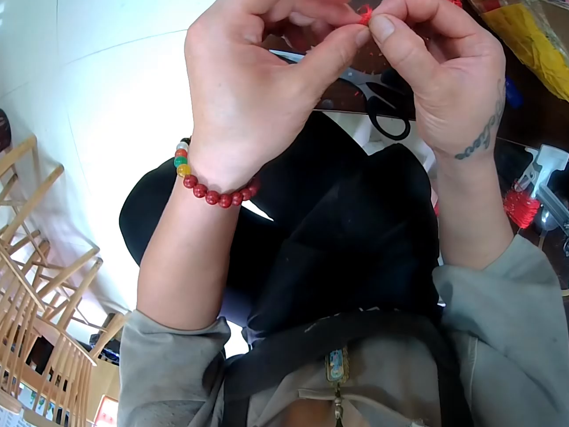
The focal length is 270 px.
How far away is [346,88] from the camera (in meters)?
0.23

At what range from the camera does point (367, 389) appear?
16.5 centimetres

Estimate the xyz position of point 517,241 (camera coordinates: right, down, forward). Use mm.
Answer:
(241, 27, 202)

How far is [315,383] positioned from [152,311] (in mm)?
152

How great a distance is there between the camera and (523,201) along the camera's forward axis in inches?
11.28

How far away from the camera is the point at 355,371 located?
0.18 meters

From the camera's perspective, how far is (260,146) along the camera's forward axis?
131mm

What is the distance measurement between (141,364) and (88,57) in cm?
83.2

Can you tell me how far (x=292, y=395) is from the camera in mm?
169

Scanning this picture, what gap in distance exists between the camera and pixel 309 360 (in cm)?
19.4

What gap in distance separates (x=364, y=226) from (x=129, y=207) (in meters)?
0.27

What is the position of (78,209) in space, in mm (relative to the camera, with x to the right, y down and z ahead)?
(-906, -25, 941)

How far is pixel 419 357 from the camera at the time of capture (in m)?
0.17

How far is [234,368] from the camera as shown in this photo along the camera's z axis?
228 millimetres

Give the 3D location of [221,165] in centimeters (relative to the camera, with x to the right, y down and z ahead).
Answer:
(-3.3, -2.5, 13.8)
